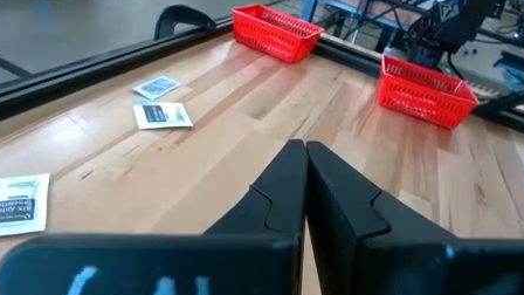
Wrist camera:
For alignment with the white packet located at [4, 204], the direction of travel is left.
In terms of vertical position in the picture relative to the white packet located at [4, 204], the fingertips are further up.
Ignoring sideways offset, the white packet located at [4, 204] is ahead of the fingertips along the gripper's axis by 12 cm.
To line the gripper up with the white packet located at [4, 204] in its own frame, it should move 20 cm to the left and 10 cm down.
